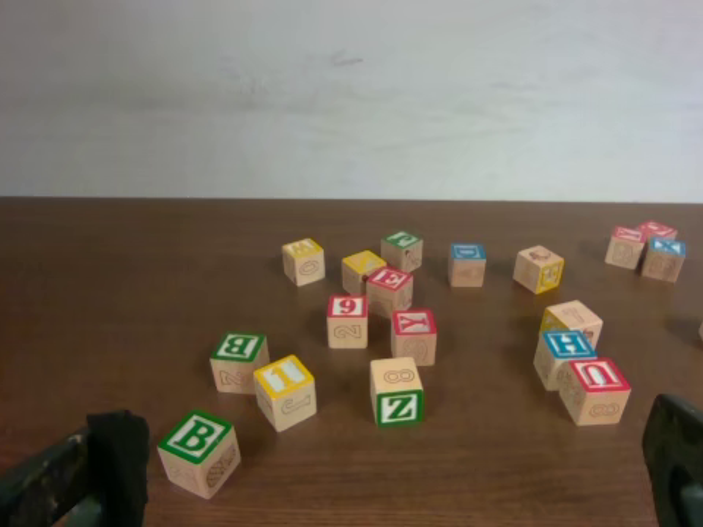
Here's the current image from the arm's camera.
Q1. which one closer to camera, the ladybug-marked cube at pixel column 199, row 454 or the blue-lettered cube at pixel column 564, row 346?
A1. The ladybug-marked cube.

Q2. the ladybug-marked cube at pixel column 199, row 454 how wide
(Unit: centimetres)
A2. Roughly 4.0 cm.

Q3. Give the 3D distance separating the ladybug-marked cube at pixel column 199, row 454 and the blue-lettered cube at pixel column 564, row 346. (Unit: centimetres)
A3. Roughly 24.1 cm.

